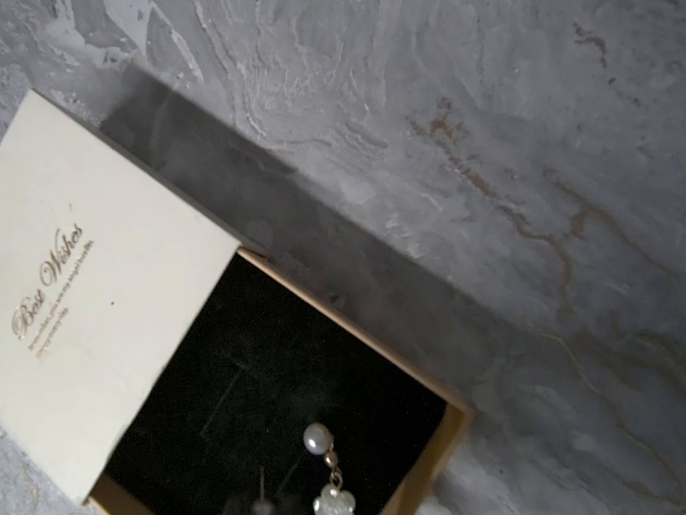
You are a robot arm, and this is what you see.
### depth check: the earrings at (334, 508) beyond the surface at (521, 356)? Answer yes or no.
No.

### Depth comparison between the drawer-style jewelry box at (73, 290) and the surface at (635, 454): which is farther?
The surface at (635, 454).

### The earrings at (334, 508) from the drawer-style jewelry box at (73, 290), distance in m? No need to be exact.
0.10 m.

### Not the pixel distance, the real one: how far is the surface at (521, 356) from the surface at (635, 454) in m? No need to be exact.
0.04 m.

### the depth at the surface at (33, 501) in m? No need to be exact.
0.15 m.

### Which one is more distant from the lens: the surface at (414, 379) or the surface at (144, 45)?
The surface at (144, 45).

